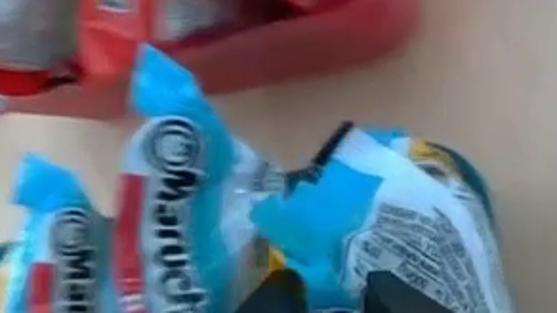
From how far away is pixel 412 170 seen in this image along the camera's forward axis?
0.399 feet

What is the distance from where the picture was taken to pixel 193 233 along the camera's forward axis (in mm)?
108

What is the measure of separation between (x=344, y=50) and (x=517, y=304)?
10.5 centimetres

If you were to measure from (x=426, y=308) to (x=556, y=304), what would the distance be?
0.442ft

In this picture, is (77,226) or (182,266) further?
(77,226)

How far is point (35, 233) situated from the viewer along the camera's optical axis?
0.134 metres

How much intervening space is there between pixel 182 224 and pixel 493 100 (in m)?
0.146

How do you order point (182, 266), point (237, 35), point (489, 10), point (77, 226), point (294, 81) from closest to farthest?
point (182, 266)
point (77, 226)
point (237, 35)
point (489, 10)
point (294, 81)

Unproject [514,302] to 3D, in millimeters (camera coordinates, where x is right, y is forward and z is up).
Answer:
(79, 204, -49)

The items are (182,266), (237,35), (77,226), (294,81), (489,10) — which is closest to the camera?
(182,266)

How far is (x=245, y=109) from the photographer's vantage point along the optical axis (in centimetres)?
26.2

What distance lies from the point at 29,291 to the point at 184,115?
0.053m

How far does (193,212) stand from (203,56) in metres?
0.101

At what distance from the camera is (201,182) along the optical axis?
0.363 feet

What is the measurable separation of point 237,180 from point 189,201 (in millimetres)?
10

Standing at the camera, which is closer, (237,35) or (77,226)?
(77,226)

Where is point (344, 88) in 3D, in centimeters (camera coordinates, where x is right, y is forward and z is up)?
(2.6, 24.3, 2.6)

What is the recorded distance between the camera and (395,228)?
112 mm

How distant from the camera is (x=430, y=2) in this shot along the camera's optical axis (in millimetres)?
233

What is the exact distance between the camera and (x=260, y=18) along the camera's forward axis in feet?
0.630

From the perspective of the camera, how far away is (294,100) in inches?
9.93

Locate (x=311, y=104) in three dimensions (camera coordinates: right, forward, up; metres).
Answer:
(0.013, 0.248, 0.021)
